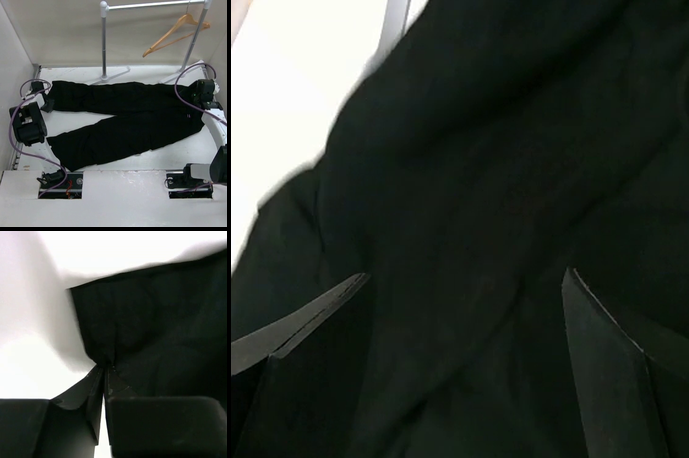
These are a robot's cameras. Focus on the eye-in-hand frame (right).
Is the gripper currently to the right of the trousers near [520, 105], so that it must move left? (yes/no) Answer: No.
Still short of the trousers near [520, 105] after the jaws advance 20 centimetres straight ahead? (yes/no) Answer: No.
